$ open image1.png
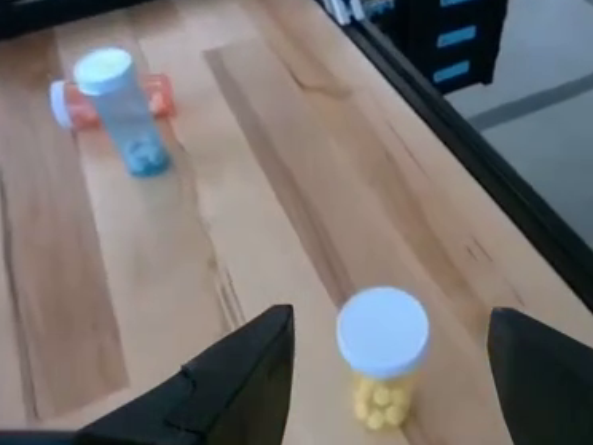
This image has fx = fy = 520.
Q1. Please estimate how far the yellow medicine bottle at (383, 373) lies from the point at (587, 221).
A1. 126.2 centimetres

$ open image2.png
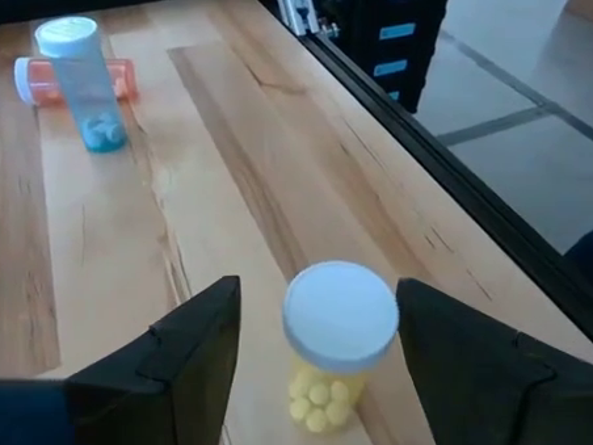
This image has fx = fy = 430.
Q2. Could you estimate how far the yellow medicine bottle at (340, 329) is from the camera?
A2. 9.3 centimetres

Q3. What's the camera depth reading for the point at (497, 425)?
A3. 6.6 centimetres

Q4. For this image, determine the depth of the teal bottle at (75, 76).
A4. 19.3 centimetres

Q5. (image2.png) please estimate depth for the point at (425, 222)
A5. 19.9 centimetres

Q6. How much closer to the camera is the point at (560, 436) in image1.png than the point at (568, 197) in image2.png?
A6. 131.9 centimetres

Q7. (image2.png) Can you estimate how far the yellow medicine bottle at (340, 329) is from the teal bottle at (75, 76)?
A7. 17.5 centimetres

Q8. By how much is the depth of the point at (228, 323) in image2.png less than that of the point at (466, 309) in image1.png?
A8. 12.4 centimetres

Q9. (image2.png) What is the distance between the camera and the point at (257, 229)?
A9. 19.2 centimetres

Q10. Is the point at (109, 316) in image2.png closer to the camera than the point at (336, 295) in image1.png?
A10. Yes

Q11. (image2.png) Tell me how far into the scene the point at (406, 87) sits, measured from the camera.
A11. 52.9 centimetres

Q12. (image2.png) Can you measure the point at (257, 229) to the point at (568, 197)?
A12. 150.5 centimetres

